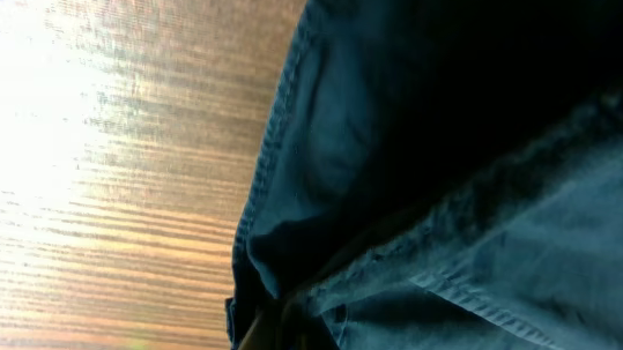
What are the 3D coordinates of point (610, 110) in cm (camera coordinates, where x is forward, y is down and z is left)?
(12.0, -2.0, -9.3)

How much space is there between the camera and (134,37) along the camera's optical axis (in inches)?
3.93

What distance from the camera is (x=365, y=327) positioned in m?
0.150

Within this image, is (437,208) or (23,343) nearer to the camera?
(437,208)

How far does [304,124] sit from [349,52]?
0.024 m

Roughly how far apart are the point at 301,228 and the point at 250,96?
47 millimetres

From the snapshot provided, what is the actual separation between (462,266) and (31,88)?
15.6 centimetres

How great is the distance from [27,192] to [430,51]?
14.1cm

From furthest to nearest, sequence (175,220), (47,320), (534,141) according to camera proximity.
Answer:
(47,320)
(175,220)
(534,141)

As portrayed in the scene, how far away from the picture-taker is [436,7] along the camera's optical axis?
10.2cm

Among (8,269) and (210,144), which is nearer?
(210,144)

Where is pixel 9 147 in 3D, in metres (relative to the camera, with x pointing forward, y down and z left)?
(0.114, -0.009, 0.096)

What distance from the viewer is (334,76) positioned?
10.8 centimetres

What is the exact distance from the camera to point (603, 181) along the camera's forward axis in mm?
136

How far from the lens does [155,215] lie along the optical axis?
143 mm

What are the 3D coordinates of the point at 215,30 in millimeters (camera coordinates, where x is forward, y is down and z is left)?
(102, -39, 26)

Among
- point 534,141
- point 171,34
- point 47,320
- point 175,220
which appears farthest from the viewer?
point 47,320

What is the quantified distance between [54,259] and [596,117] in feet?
0.678

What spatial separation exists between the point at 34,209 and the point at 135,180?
0.041 m

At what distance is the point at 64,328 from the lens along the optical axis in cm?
18.6

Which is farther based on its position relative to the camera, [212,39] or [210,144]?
[210,144]

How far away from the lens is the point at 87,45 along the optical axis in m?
0.099

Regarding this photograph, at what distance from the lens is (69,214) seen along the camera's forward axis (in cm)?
13.6
